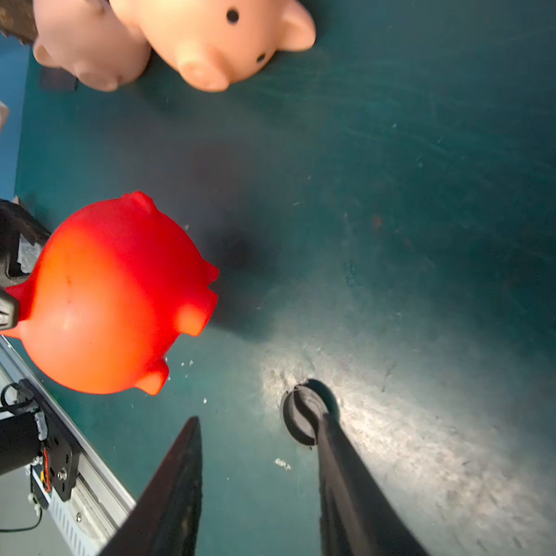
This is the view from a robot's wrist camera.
Compute the depth of the peach piggy bank at <217, 39> in camera coordinates.
[A] 0.191 meters
[B] 0.312 meters
[A]
Compute the depth of the red piggy bank at <115, 292> in camera coordinates.
[A] 0.159 meters
[B] 0.093 meters
[A]
Left or right of the gripper: the red piggy bank at <115, 292>?
[A] left
[B] right
[A]
how about the peach piggy bank at <217, 39>, up or down from the tool axis in the gripper cam?
[A] up
[B] down
[A]
